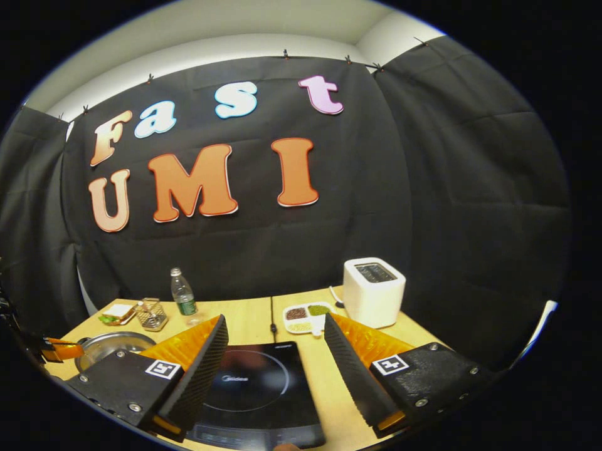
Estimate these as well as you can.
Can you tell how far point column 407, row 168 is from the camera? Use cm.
The depth is 84cm.

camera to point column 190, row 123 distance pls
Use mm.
The camera is 629mm from point column 190, row 123.

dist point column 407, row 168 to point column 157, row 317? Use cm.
About 124cm.

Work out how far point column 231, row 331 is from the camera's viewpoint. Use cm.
The depth is 48cm.

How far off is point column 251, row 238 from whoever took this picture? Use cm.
Estimated at 73cm.

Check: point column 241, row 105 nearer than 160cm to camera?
Yes.

